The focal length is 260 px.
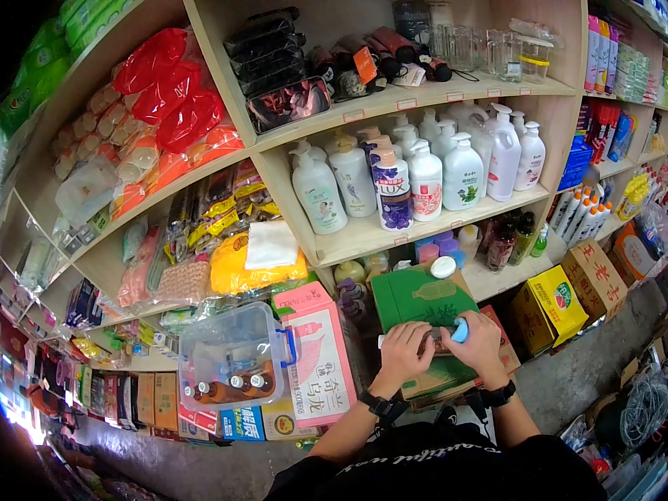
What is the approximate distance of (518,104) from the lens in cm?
60.5

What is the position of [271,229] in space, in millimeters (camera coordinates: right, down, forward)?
(-178, -58, 711)

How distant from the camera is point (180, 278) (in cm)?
75.9

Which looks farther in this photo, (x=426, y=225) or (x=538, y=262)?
(x=538, y=262)

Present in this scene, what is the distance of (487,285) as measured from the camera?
2.893 feet

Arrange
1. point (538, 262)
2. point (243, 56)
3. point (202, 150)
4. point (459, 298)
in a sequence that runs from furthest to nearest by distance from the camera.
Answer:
point (538, 262) > point (459, 298) > point (202, 150) > point (243, 56)

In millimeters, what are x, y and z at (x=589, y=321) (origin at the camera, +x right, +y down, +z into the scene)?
(1022, 310, 620)

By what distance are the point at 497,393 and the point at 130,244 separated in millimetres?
1203

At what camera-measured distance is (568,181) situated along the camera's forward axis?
0.572 metres

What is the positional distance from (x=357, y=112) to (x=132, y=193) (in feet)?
1.675

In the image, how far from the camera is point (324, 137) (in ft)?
2.208

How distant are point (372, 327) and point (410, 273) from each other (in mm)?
324

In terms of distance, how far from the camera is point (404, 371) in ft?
1.404

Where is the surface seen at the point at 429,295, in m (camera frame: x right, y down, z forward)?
(0.218, 0.105, 0.559)

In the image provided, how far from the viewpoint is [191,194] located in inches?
30.52

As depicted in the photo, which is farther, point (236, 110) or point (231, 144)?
point (231, 144)

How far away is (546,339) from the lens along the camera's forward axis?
0.692 metres

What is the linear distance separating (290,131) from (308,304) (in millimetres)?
432

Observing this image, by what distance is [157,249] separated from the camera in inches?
31.00

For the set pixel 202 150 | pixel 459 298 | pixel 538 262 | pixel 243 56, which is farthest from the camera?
pixel 538 262

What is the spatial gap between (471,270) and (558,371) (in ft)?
3.782

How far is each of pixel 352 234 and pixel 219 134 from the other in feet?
1.499

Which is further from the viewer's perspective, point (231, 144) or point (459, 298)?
point (459, 298)
